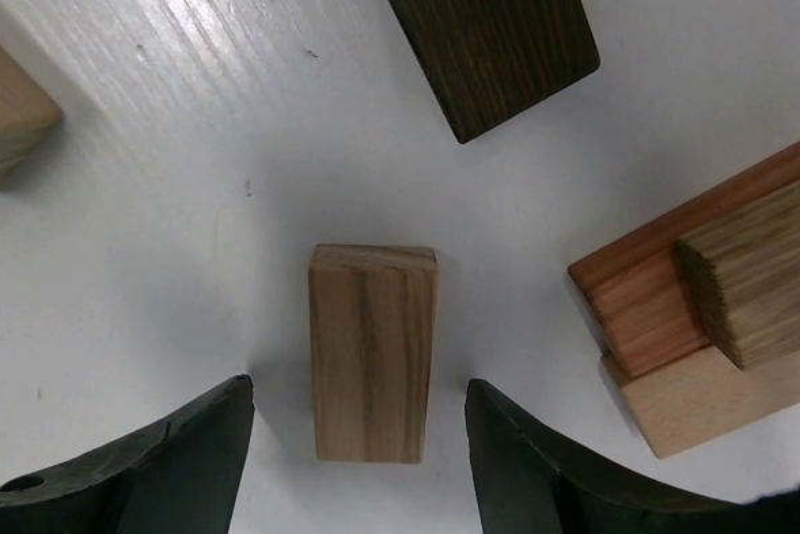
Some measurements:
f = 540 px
(1) To come in line with the gripper, should the mid-brown rectangular wooden brick seen at (632, 284) be moved right or left in this photo?
Solution: left
(2) In this photo, with respect to the brown wood block seen at (372, 292), does the mid-brown rectangular wooden brick seen at (632, 284) appear left or right?
Solution: right
